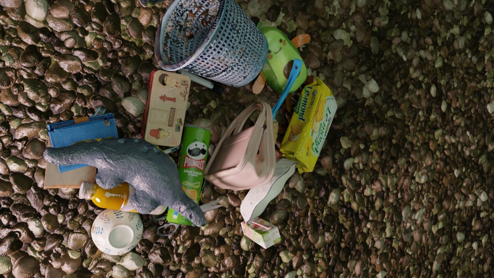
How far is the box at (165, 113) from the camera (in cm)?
82.7
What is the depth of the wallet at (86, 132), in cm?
75.8
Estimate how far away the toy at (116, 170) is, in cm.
75.4
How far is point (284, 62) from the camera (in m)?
0.91
